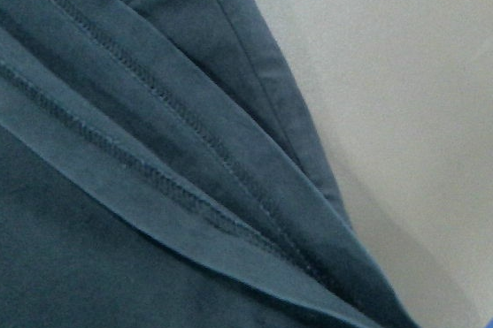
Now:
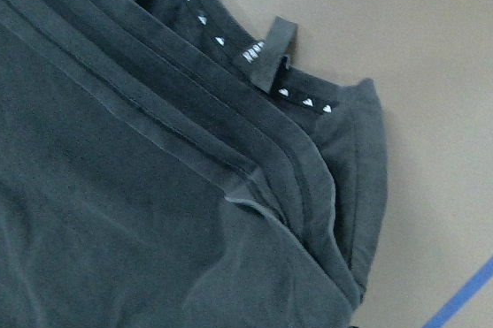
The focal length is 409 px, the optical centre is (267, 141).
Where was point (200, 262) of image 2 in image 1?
out of view
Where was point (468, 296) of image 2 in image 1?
out of view
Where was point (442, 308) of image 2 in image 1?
out of view
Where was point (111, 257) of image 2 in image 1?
out of view
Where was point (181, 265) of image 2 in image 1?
out of view
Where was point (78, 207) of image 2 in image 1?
out of view
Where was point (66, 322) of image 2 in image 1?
out of view
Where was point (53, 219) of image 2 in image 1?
out of view
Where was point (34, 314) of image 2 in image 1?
out of view
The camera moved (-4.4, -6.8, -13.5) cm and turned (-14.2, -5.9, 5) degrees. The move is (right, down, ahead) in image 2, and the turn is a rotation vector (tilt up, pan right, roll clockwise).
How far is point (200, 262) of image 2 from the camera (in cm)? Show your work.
In image 1: out of view, so can't triangulate
Estimated depth ≈ 30.5 cm
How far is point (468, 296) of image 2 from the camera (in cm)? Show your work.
In image 1: out of view, so can't triangulate
Estimated depth ≈ 29.7 cm
